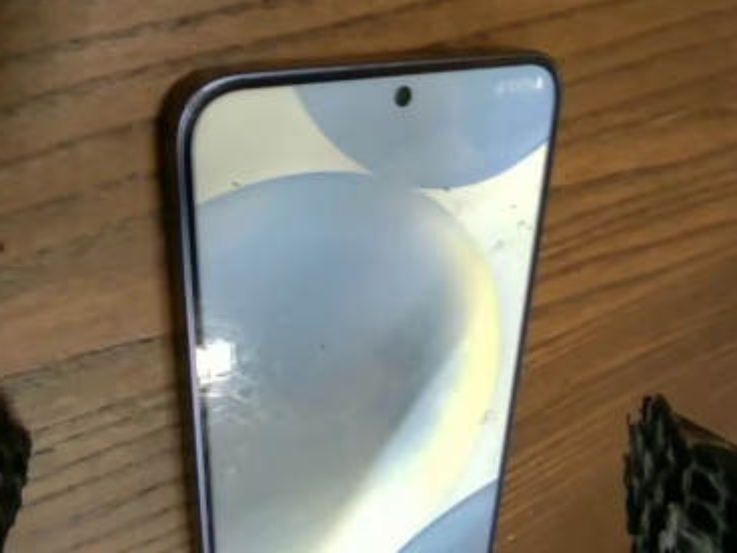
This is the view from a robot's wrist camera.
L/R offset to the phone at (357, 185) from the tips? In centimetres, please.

right: 0.6 centimeters

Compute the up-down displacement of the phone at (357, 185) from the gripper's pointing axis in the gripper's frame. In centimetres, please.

up: 2.9 centimeters

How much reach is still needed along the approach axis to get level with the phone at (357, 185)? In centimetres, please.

2.7 centimeters

